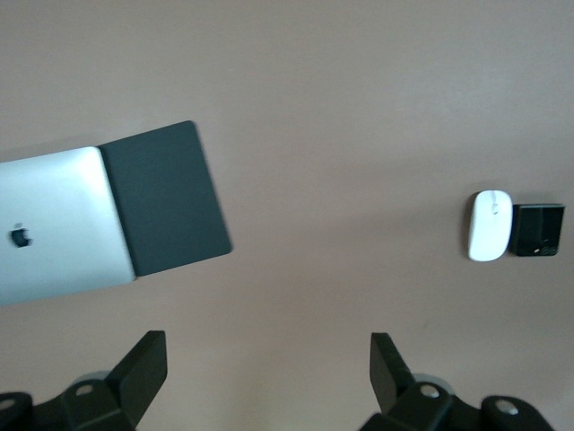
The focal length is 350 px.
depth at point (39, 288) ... 53.7 centimetres
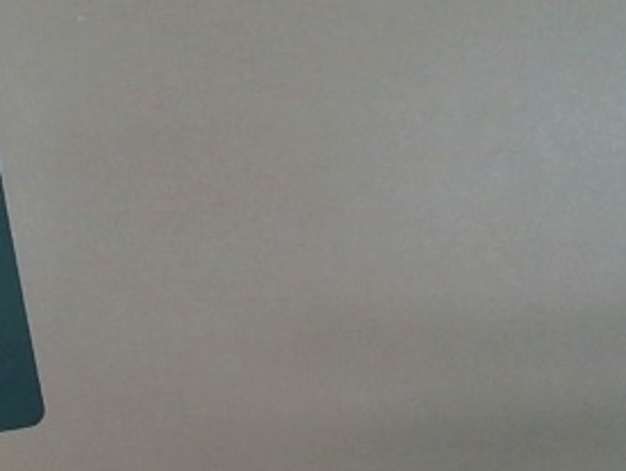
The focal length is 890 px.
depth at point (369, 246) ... 60.9 centimetres
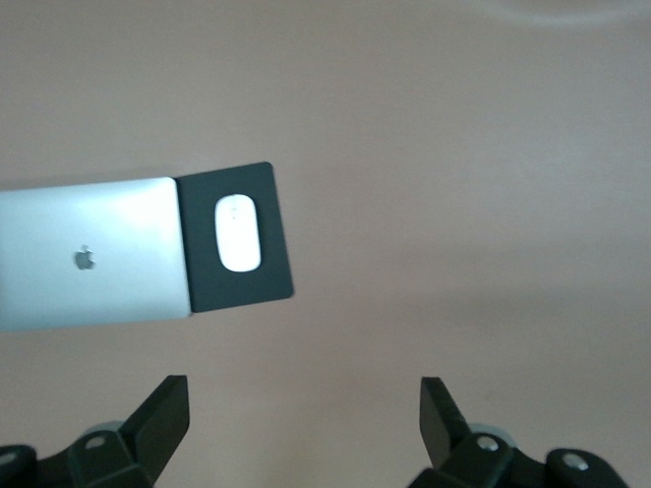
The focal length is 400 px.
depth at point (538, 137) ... 58.5 centimetres
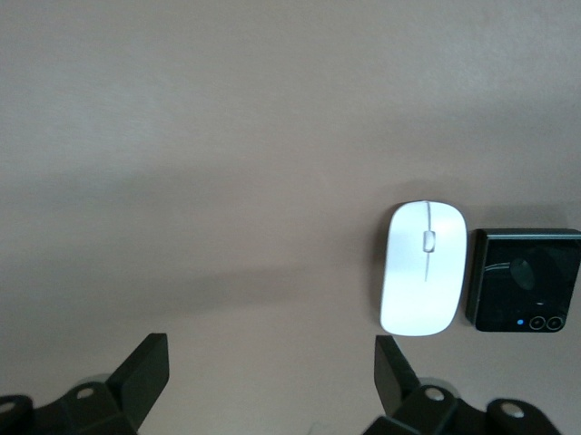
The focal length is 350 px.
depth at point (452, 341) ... 29.9 centimetres
